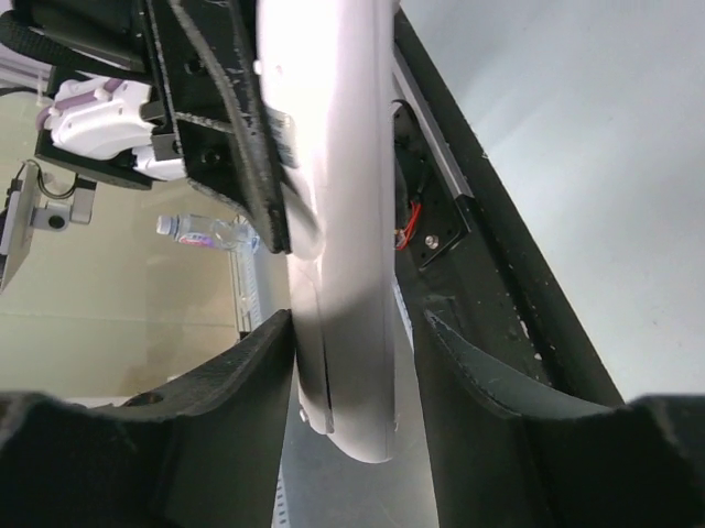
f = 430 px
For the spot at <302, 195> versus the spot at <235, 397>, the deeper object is the spot at <302, 195>.
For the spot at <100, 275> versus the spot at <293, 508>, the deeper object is the spot at <100, 275>.
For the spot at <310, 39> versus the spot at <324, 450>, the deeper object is the spot at <324, 450>.
